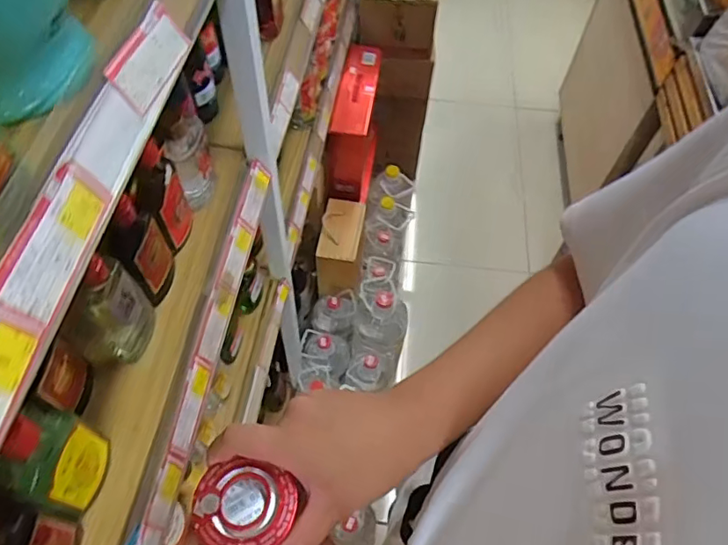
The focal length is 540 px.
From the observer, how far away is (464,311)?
6.312 feet

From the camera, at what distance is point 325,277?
1.474 m

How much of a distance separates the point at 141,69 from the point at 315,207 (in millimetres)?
1123

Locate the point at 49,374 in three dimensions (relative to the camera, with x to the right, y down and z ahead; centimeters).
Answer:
(-27.4, 8.9, 47.1)

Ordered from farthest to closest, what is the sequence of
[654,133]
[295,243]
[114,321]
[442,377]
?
[654,133], [295,243], [114,321], [442,377]

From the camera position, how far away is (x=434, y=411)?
37.8 cm

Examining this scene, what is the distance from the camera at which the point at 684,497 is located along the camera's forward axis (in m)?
0.194

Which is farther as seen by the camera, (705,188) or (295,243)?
(295,243)

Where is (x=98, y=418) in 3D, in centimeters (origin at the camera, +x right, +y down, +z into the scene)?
(-26.3, 14.5, 53.5)

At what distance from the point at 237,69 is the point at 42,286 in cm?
40.2

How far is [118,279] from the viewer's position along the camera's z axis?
0.495 metres

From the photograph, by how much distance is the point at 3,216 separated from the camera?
0.289m

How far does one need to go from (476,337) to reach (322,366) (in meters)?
1.003

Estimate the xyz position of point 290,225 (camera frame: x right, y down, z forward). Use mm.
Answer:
(-139, -89, 1019)

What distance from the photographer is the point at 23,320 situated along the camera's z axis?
0.272m

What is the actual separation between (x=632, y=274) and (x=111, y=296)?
41.9 cm

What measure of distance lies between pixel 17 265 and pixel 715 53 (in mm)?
1216

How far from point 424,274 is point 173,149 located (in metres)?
1.339

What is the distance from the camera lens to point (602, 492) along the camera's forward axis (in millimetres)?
235

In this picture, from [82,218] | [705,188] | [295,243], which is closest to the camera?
[705,188]

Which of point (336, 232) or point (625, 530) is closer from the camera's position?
point (625, 530)

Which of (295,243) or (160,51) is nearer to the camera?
(160,51)

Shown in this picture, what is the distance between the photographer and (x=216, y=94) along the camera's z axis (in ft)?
2.463
